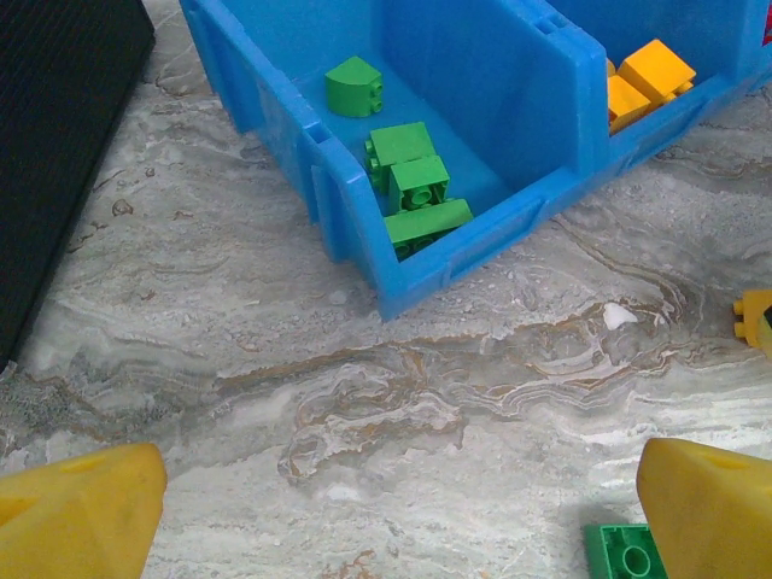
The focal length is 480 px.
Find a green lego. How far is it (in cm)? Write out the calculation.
Pixel: (352, 83)
Edges: (325, 90), (382, 85)
Size in pixels = √((382 - 325)² + (90 - 85)²) = 57 px
Real size ≈ 4.3 cm
Depth = focal length × real size / size in pixels = 480 × 4.3 / 57 = 36.2 cm
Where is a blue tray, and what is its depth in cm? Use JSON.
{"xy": [502, 77], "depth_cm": 29.8}
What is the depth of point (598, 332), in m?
0.299
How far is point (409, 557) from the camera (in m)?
0.240
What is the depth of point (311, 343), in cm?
28.9
